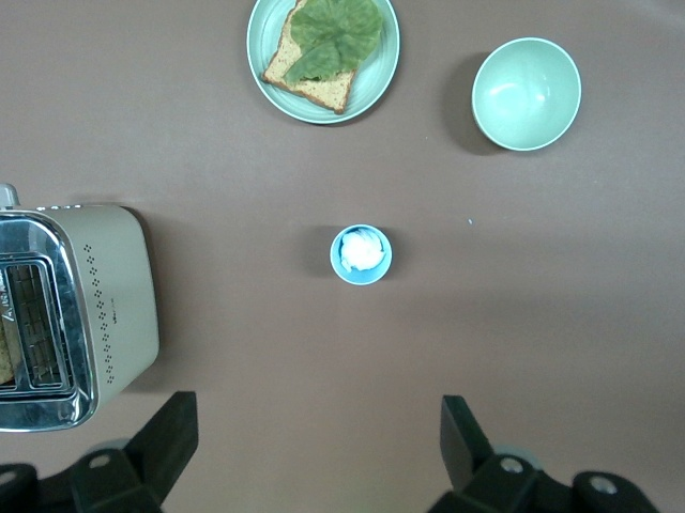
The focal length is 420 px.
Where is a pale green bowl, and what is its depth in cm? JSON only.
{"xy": [527, 94], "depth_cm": 55.0}
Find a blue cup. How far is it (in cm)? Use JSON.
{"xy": [362, 254], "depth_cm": 57.9}
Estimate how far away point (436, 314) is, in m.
0.620
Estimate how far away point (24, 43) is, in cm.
56.9
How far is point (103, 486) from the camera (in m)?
0.097
